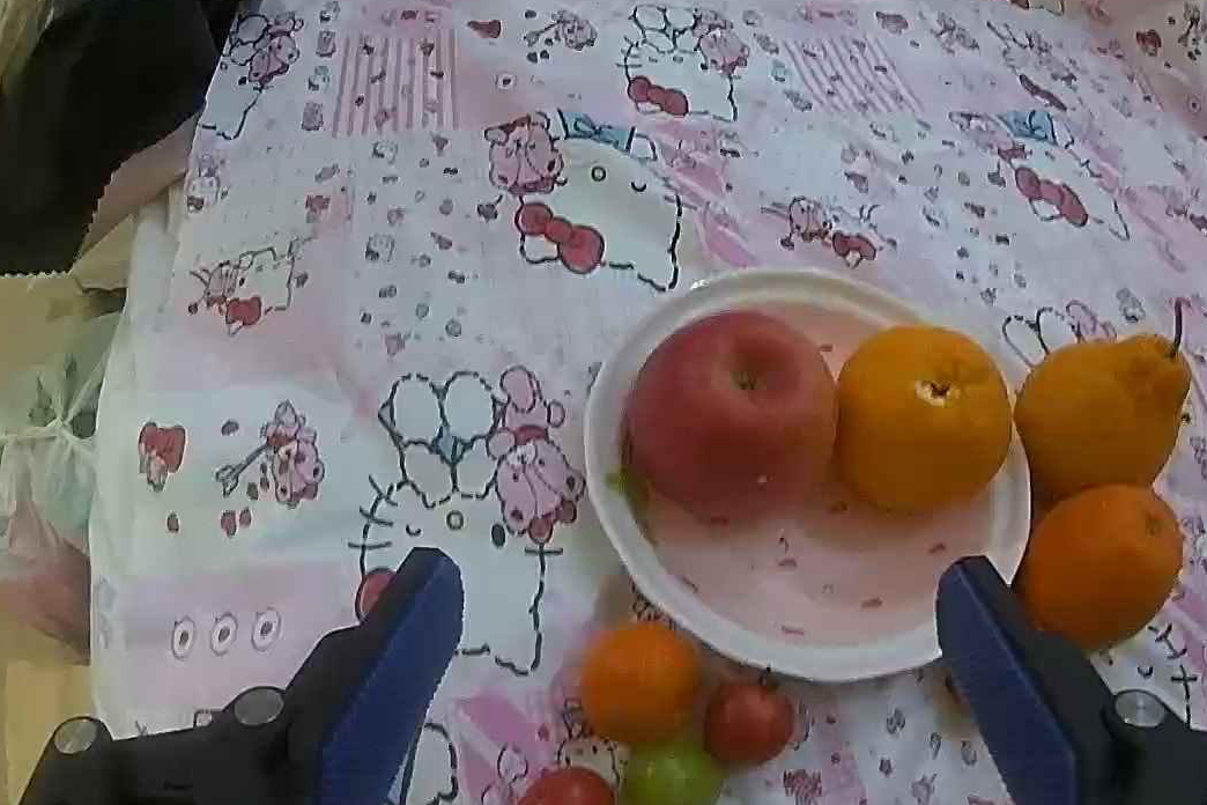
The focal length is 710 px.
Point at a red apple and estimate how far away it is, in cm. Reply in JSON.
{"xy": [731, 413], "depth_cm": 25.5}
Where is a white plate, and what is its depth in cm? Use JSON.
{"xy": [844, 615], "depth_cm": 27.7}
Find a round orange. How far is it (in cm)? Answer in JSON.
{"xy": [1101, 563], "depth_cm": 24.5}
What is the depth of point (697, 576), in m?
0.27
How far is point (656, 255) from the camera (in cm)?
37.3
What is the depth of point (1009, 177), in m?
0.44
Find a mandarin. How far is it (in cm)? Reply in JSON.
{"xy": [638, 681], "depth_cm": 22.2}
